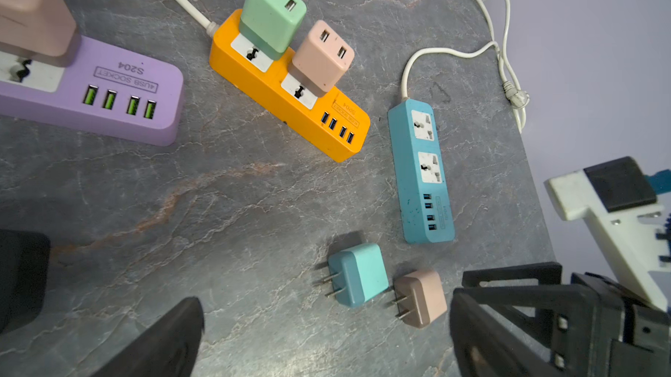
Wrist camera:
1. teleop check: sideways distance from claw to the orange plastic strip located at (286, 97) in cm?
left by 2.7cm
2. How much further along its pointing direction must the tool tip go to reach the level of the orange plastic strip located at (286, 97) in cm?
approximately 16.4cm
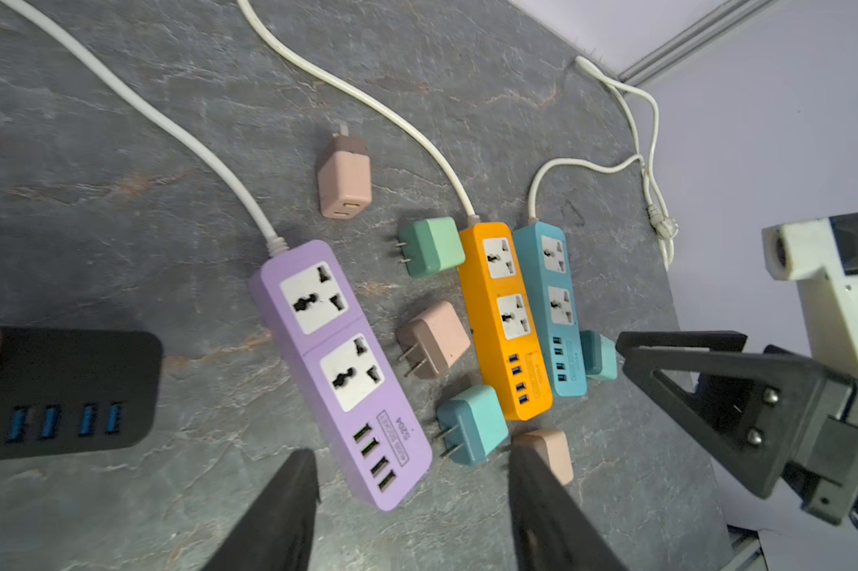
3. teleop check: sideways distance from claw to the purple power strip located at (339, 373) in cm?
left by 3.9cm
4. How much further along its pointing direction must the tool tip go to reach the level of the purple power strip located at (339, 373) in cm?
approximately 11.7cm
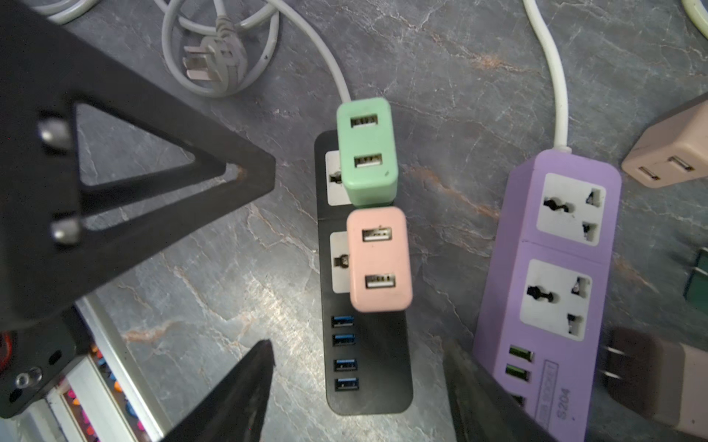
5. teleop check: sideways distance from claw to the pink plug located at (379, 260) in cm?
right by 1.1cm
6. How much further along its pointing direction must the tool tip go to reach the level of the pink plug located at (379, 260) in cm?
approximately 2.3cm
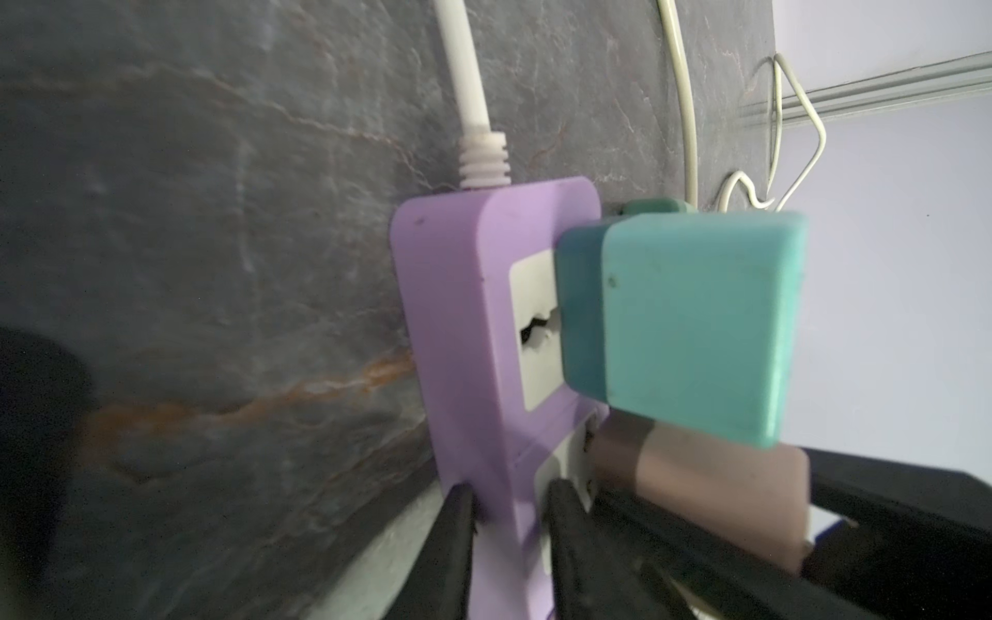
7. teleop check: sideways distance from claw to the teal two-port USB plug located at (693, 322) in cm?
right by 3.6cm
